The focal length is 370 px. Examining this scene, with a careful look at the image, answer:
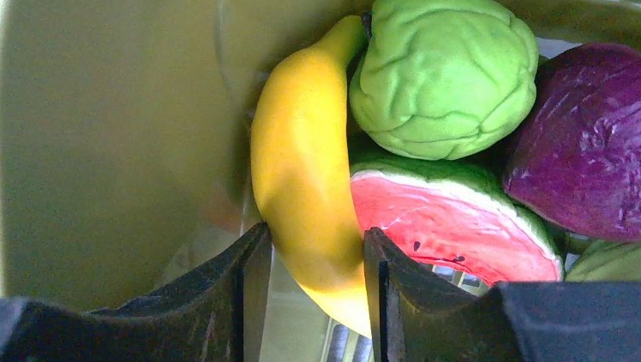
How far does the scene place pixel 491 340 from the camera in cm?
3.4

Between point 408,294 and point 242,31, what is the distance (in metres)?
0.082

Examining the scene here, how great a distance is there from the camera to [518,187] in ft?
0.450

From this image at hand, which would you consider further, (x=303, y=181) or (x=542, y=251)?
(x=542, y=251)

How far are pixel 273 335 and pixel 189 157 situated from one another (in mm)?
161

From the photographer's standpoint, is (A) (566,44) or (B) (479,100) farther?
(A) (566,44)

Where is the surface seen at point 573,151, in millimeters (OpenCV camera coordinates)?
(84, -10, 120)

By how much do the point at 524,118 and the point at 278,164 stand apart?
9.2 centimetres

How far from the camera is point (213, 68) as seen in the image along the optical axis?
10.3 cm

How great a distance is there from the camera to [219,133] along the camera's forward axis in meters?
0.120

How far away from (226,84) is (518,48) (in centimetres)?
9.5

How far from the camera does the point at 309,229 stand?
5.21 inches

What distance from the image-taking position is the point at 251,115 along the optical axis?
13.7 centimetres

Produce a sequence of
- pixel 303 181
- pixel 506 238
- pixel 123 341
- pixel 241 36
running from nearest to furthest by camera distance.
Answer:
pixel 123 341 → pixel 241 36 → pixel 303 181 → pixel 506 238

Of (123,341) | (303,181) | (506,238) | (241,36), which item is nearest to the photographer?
(123,341)

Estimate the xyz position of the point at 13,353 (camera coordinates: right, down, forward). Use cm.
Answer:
(-2.6, 1.5, 3.2)

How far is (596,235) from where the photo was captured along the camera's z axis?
13.0 cm

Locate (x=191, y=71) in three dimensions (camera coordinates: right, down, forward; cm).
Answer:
(-3.2, -2.7, 9.4)

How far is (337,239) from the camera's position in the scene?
13.4 centimetres

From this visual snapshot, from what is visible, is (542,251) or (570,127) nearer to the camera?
(570,127)

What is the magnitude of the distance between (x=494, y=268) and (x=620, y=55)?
0.307 ft

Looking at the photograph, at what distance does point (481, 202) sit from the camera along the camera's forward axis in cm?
14.7

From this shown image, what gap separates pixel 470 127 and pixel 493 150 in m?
0.035
